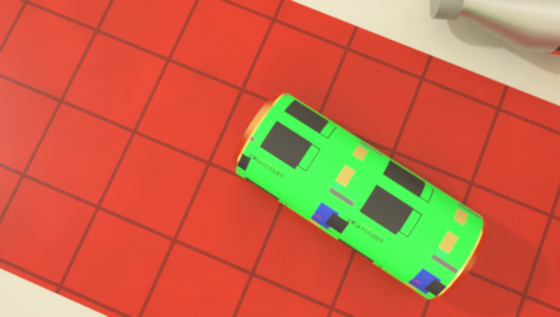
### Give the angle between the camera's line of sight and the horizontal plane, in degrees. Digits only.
80

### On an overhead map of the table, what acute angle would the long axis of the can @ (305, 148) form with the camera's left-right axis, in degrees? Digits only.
33

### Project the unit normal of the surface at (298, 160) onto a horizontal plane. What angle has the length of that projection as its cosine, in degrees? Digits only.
78

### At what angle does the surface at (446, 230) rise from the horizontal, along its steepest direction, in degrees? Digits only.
10

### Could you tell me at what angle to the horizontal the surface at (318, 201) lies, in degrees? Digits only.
41

